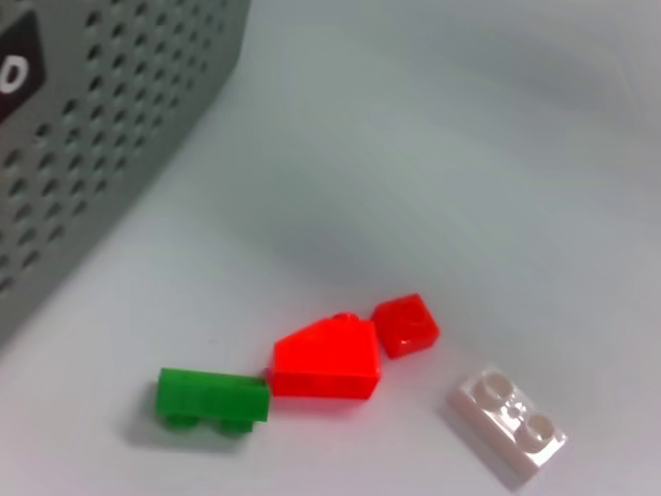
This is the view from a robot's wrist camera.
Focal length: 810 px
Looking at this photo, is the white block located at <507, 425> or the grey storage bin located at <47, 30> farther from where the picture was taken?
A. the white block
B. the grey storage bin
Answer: A.
